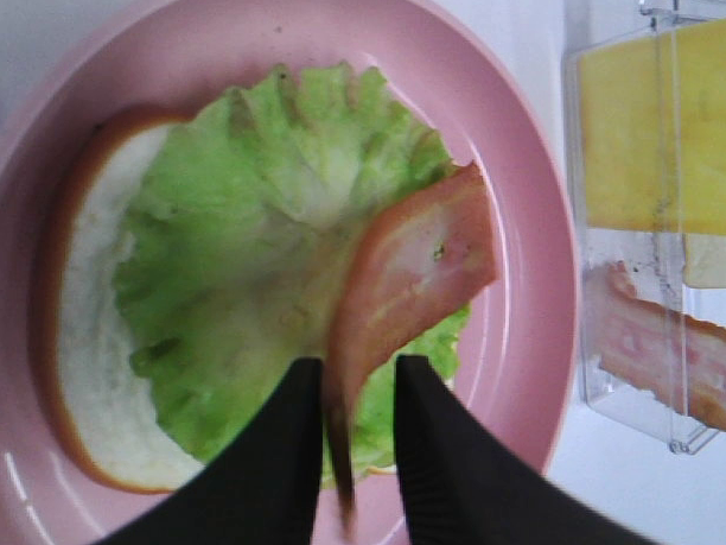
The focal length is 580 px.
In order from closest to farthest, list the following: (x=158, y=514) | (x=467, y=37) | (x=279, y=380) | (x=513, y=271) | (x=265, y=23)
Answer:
1. (x=158, y=514)
2. (x=279, y=380)
3. (x=265, y=23)
4. (x=467, y=37)
5. (x=513, y=271)

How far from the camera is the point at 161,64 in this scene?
0.141m

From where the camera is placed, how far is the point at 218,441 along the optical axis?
0.283 feet

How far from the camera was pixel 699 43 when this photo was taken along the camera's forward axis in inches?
8.72

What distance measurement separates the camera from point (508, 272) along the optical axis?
0.767 ft

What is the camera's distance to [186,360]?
0.140 metres

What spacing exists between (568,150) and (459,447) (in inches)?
8.69

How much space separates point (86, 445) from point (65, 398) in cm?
1.2

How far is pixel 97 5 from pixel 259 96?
47 mm

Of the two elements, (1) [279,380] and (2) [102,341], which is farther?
(2) [102,341]

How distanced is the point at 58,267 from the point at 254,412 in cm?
6.5

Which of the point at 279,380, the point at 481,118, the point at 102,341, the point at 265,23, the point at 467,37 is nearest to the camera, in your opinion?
the point at 279,380

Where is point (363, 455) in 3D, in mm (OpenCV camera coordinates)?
(0, 54, 176)

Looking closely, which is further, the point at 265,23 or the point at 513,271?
the point at 513,271

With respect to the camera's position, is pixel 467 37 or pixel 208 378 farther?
pixel 467 37

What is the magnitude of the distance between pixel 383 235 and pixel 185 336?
0.198ft

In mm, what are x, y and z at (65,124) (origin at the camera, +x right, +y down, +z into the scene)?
(-63, -32, 124)

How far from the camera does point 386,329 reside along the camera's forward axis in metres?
0.168

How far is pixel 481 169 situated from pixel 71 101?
140mm

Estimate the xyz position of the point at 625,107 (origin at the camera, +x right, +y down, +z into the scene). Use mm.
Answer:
(112, -70, 250)

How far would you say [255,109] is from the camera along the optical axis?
5.70 inches

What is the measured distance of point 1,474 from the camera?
128 mm

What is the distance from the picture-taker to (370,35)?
17.6 centimetres
